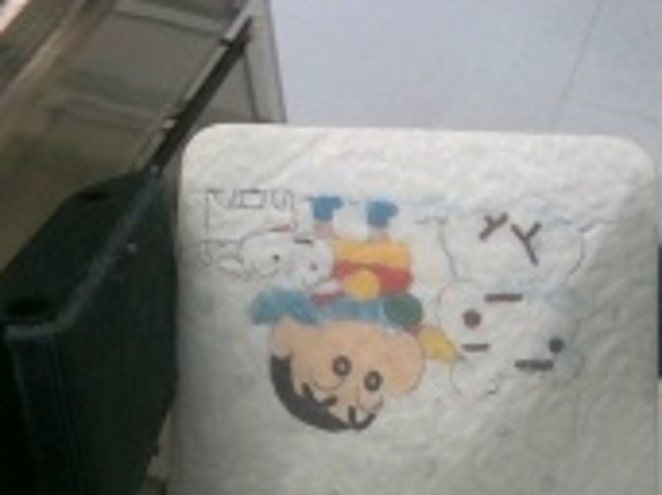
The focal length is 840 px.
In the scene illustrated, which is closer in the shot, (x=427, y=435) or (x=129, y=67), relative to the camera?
(x=427, y=435)

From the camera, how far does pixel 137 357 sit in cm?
8.3

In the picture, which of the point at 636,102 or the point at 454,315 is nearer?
the point at 454,315

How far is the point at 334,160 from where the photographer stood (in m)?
0.091

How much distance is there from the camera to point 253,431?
0.089m

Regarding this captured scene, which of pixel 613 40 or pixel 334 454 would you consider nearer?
pixel 334 454

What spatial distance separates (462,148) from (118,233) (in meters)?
0.037

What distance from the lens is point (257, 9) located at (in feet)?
0.548

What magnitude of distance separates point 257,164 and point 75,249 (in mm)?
21

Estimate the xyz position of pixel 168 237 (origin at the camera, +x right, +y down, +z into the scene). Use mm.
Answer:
(-18, -1, 93)

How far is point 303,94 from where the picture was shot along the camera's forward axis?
250mm

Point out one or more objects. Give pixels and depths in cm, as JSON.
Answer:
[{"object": "white square tile", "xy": [420, 373], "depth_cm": 8.8}]

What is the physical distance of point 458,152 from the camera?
9.2 centimetres

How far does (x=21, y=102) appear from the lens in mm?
112

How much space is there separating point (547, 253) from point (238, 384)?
0.118 ft

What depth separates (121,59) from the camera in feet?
0.442

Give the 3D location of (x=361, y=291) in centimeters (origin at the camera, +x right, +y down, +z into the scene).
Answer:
(0.3, 0.5, 8.9)

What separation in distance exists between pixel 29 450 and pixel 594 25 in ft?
0.774
